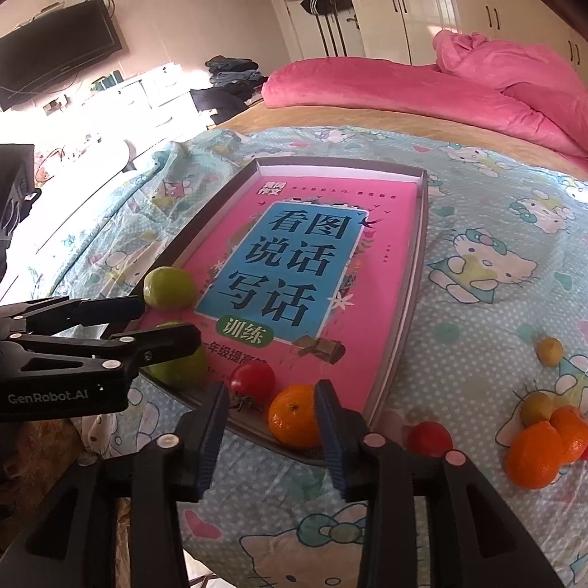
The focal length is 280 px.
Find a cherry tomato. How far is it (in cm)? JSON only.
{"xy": [252, 382], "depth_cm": 16.4}
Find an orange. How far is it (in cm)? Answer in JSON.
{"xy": [292, 419], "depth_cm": 13.5}
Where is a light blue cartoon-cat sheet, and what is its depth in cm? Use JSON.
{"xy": [488, 282], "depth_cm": 18.7}
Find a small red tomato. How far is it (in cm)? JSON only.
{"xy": [428, 438], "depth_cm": 12.9}
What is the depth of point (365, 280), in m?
0.212
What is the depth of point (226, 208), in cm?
31.5
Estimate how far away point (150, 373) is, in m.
0.185
